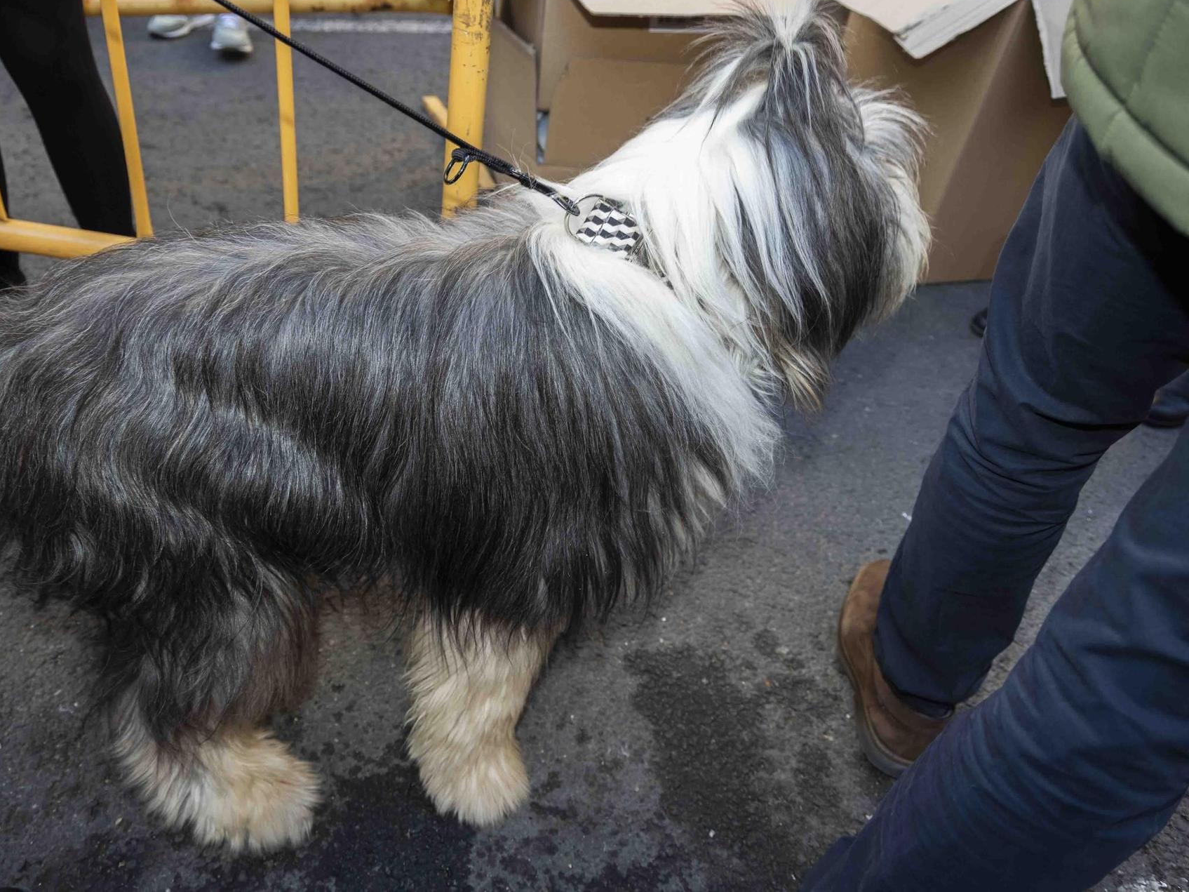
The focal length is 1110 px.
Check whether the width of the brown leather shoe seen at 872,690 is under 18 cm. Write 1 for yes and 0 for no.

1

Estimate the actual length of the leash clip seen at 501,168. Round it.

roughly 12 cm

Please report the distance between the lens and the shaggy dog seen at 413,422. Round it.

roughly 76 cm

